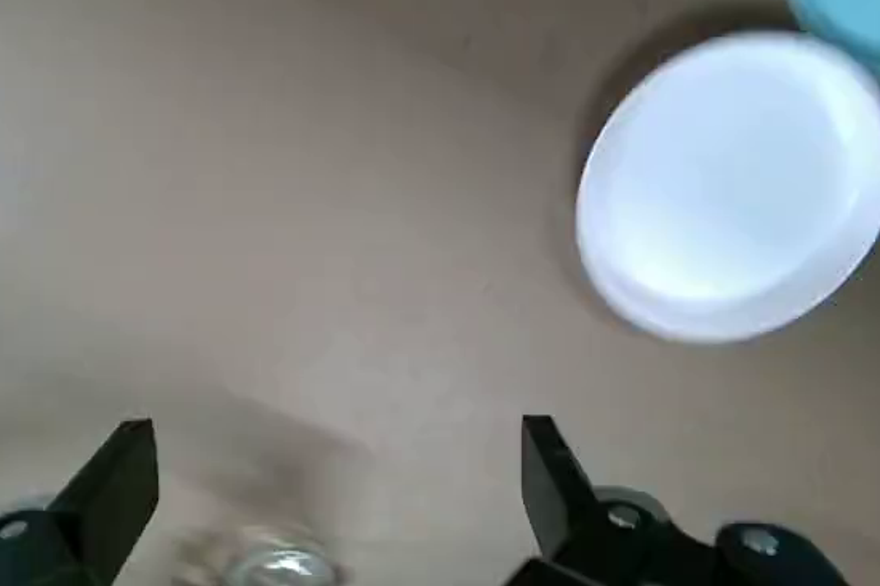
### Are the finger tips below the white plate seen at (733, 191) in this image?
Yes

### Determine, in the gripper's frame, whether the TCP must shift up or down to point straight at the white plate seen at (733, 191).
up

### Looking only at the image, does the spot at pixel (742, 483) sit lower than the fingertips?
Yes

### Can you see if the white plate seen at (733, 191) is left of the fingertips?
No

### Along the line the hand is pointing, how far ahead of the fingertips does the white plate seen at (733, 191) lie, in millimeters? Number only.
226

